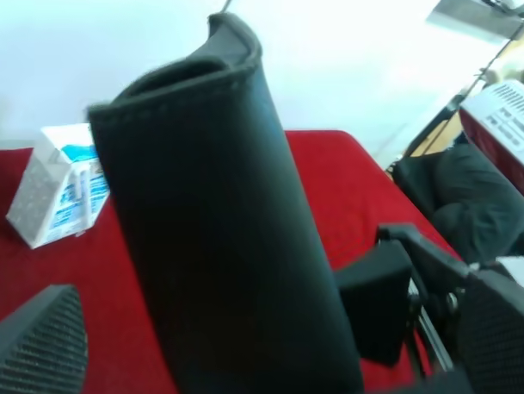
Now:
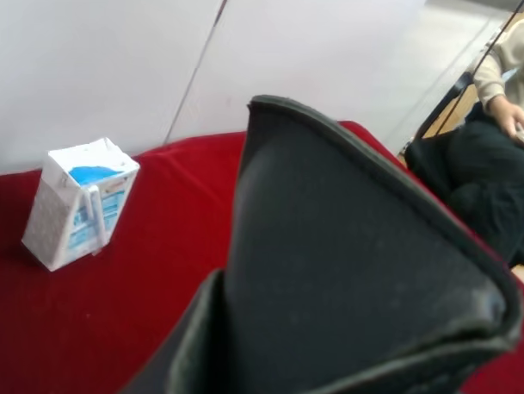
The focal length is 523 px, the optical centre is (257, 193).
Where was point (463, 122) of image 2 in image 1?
[451, 144]
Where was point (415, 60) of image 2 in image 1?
[409, 78]
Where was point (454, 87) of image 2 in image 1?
[445, 108]
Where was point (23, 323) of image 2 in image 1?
[1, 296]
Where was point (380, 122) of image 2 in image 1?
[371, 136]
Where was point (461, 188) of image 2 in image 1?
[444, 207]
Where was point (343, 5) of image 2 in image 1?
[344, 16]
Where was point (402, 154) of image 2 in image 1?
[389, 172]
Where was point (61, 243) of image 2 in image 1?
[46, 220]
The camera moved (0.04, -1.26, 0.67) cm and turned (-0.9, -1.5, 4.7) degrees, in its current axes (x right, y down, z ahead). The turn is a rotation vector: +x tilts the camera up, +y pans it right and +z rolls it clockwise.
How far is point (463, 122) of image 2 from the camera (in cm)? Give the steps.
Same point in image 1: (451, 144)
Lens distortion: small
With the camera's turn undone = (451, 144) rotated by (0.9, 1.5, -4.7) degrees = (462, 119)
Shift in y = 119 - 122 = -3 px, too small to triangulate
Depth by eye ≈ 141.3 cm
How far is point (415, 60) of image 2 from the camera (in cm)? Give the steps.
Same point in image 1: (409, 78)
Lens distortion: small
With the camera's turn undone = (409, 78) rotated by (0.9, 1.5, -4.7) degrees = (414, 56)
Shift in y = 56 - 60 = -4 px, too small to triangulate
Depth by eye ≈ 105.0 cm
